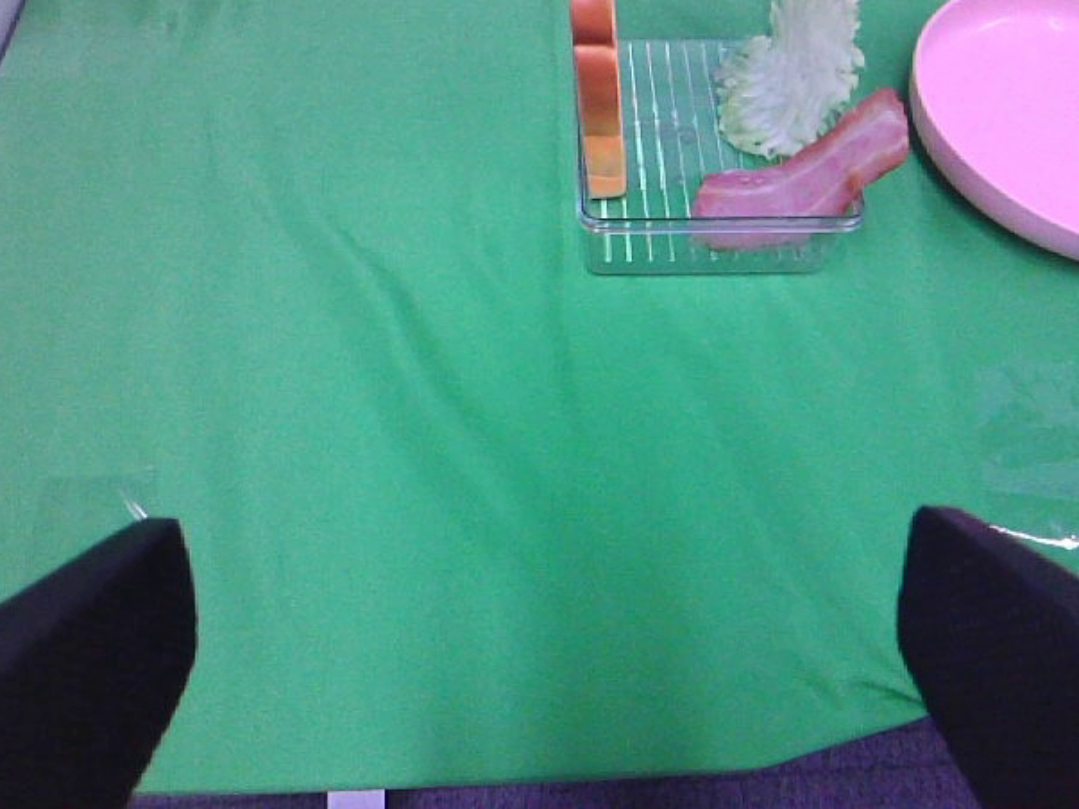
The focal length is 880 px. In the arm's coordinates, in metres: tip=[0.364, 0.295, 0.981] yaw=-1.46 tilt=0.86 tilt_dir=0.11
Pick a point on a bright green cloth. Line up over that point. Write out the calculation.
Bright green cloth: pixel (532, 516)
Going straight down, the gripper lands at: (522, 735)
Offset right in the picture ≈ 0.002 m
Offset up in the picture ≈ 0.086 m
Picture right, in the arm's axes = (cos(yaw), sin(yaw)) = (cos(-1.46), sin(-1.46)) = (0.111, -0.994)
Picture up, in the arm's axes = (-sin(yaw), cos(yaw)) = (0.994, 0.111)
Move = offset right · picture right + offset up · picture up = 0.002 · (0.111, -0.994) + 0.086 · (0.994, 0.111) = (0.086, 0.008) m
Target = tip + move = (0.364, 0.295) + (0.086, 0.008) = (0.450, 0.303) m
Length of the move = √(0.086² + 0.008²) = 0.086 m
Lined up before moving (within 0.02 m)? 0.086 ≥ 0.02, so no
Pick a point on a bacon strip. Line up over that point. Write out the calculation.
Bacon strip: pixel (818, 183)
Going straight down, the gripper lands at: (522, 735)
Offset right in the picture ≈ 0.142 m
Offset up in the picture ≈ 0.252 m
Picture right, in the arm's axes = (cos(yaw), sin(yaw)) = (cos(-1.46), sin(-1.46)) = (0.111, -0.994)
Picture up, in the arm's axes = (-sin(yaw), cos(yaw)) = (0.994, 0.111)
Move = offset right · picture right + offset up · picture up = 0.142 · (0.111, -0.994) + 0.252 · (0.994, 0.111) = (0.266, -0.113) m
Target = tip + move = (0.364, 0.295) + (0.266, -0.113) = (0.630, 0.182) m
Length of the move = √(0.266² + (-0.113)²) = 0.289 m
Lined up before moving (within 0.02 m)? 0.289 ≥ 0.02, so no
